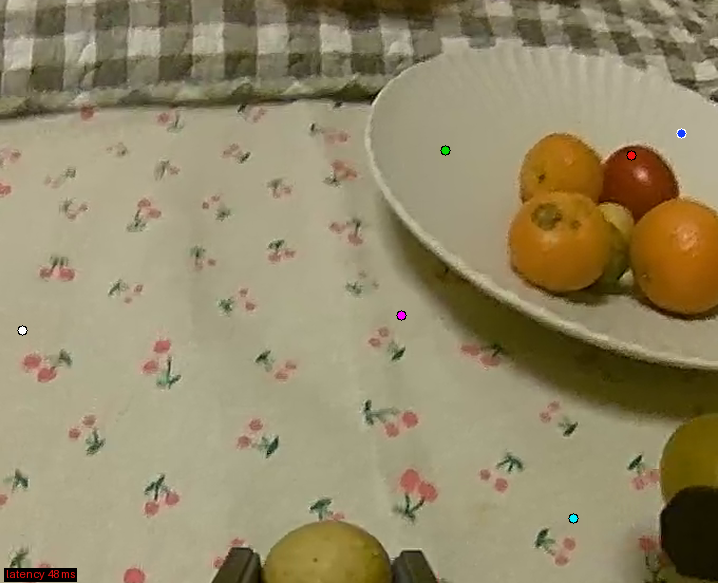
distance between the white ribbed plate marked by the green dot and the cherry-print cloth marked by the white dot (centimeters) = 18.0
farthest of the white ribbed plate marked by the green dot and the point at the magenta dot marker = white ribbed plate marked by the green dot
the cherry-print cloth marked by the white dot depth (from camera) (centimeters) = 25.8
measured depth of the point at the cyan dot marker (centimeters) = 22.6
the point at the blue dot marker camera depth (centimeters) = 36.0
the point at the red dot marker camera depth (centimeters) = 31.8
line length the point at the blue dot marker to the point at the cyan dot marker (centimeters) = 22.0
